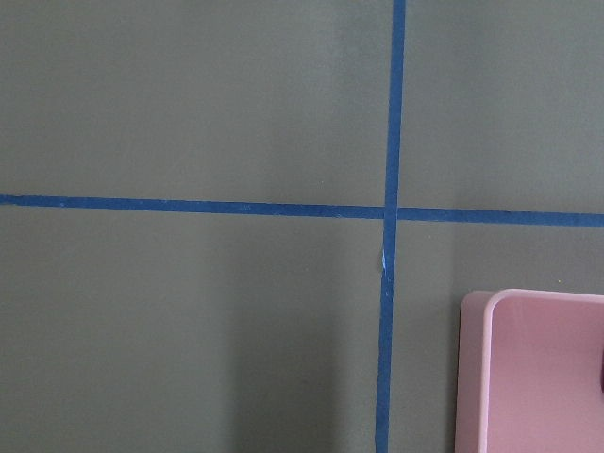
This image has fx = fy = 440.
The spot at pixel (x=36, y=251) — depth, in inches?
15.4
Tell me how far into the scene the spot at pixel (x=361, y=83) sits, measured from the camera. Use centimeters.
36.0
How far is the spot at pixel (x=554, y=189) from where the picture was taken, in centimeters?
33.6
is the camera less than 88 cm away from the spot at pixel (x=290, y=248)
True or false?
true
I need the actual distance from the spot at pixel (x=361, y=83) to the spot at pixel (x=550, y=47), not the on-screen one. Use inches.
5.9
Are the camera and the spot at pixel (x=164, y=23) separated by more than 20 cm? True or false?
true
